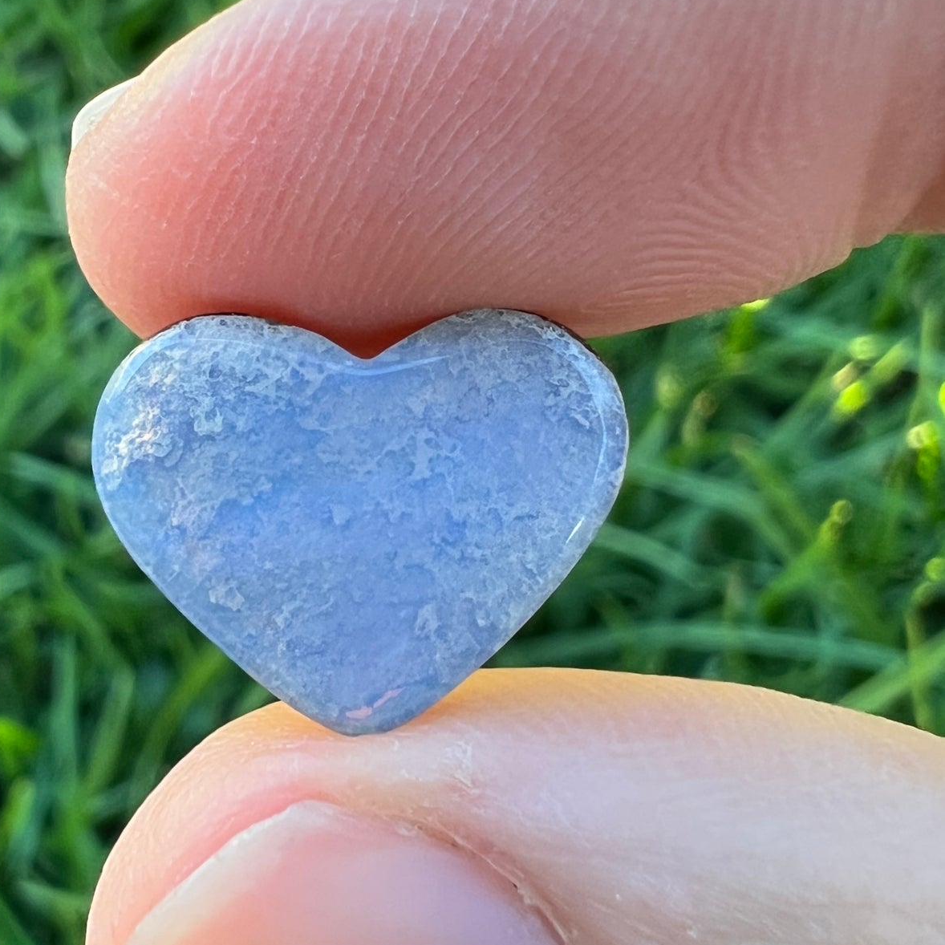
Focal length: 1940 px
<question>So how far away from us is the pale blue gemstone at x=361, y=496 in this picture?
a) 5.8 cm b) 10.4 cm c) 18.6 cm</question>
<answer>a</answer>
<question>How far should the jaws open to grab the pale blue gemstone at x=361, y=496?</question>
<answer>1.5 cm.</answer>
